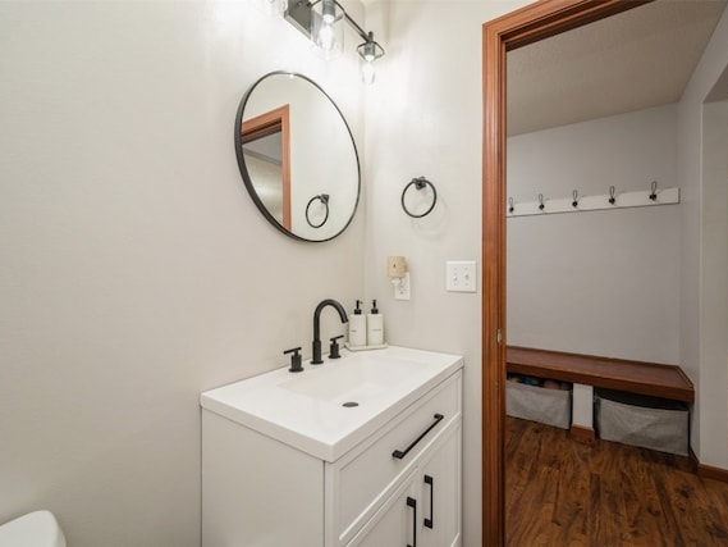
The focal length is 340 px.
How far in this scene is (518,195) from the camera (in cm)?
321

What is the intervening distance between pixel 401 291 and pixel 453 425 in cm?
59

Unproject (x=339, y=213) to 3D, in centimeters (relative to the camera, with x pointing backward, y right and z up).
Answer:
(-151, -10, 27)

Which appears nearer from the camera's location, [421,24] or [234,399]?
[234,399]

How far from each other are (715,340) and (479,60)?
6.86 ft

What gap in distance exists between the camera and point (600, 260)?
281 centimetres

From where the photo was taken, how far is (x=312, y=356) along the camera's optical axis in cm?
134

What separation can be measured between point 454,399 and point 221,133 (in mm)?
1247

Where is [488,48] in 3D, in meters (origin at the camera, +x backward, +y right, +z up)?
(-1.32, 0.49, 0.89)

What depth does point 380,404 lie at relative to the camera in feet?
2.94

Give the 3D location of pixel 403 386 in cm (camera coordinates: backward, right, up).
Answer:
(-104, 12, -34)

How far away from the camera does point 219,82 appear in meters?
1.08

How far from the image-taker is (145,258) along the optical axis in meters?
0.91

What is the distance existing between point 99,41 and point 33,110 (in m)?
0.24

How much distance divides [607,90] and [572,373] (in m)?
2.07

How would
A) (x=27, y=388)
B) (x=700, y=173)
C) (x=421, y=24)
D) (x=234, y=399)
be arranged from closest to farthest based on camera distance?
(x=27, y=388), (x=234, y=399), (x=421, y=24), (x=700, y=173)

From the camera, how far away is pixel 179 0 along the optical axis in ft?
3.24

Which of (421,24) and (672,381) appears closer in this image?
(421,24)

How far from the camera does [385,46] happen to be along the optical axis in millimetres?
1625

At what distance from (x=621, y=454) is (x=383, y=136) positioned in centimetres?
258

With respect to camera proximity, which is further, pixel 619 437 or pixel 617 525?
pixel 619 437

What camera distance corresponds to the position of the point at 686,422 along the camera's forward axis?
7.08 feet

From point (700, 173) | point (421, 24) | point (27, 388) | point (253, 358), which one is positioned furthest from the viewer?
point (700, 173)
